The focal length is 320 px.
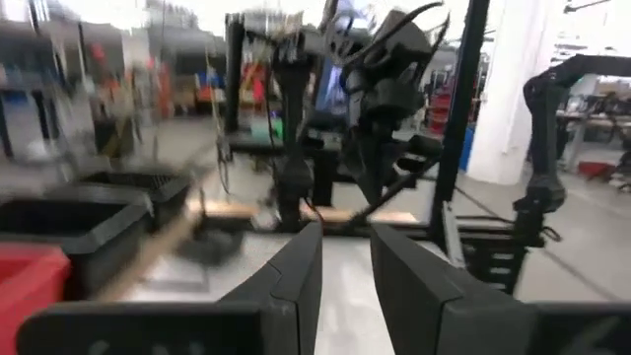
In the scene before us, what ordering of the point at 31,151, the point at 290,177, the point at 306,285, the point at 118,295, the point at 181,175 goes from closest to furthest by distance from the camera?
the point at 306,285 → the point at 118,295 → the point at 181,175 → the point at 290,177 → the point at 31,151

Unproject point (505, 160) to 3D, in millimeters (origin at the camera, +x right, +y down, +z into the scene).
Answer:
(2239, -242, 3793)

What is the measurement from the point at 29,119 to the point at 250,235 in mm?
4087

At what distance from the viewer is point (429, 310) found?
63 mm

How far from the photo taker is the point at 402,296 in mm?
76

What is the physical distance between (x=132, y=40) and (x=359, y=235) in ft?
15.43

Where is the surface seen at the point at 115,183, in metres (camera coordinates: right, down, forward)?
(-0.311, 0.005, 0.487)

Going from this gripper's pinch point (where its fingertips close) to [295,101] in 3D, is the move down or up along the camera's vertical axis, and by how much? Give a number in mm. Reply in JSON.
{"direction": "up", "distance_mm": 184}

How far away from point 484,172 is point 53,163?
195.72 inches

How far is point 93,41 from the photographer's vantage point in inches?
152.58

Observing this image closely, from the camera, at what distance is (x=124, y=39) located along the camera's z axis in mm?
4166

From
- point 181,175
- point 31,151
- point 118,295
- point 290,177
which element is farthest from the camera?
point 31,151

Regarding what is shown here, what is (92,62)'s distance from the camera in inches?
154.27

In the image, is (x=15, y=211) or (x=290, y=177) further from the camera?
(x=290, y=177)

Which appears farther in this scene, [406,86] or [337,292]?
[337,292]

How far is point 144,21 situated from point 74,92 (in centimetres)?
127.0

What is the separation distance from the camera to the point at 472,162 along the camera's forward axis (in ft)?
13.36

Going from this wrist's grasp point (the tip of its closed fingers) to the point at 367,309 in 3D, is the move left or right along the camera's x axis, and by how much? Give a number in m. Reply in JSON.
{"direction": "right", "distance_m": 0.072}

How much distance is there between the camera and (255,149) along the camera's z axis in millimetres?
1155

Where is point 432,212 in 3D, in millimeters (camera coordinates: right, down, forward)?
(292, 82, 817)

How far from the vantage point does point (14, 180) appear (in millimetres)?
3052

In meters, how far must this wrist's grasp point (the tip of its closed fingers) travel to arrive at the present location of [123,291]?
0.31

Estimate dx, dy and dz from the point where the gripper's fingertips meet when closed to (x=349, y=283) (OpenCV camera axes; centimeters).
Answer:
(4.9, 17.5, 49.0)

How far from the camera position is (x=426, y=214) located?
2.804 feet

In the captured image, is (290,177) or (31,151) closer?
(290,177)

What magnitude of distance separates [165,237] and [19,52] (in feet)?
14.07

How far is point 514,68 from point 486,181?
1360 millimetres
